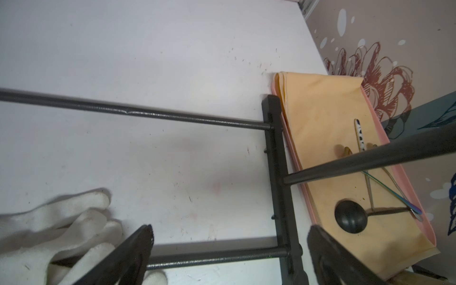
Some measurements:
To center the gripper on the orange cloth @ (320, 111), go left or right? right
If the gripper moves 0.52m in the direction it points, is it still short of the orange cloth @ (320, 111), or not? Write 1 for yes and 0 for no. 0
